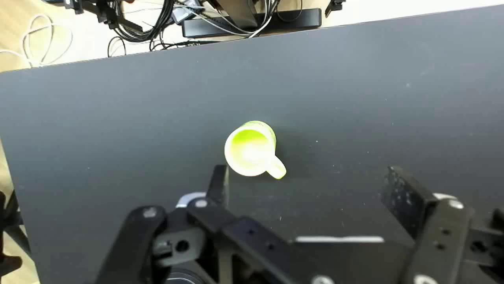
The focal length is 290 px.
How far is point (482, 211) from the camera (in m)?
0.569
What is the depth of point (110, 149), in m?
0.619
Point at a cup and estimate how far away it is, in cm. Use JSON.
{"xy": [252, 160], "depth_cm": 58.3}
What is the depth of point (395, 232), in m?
0.597
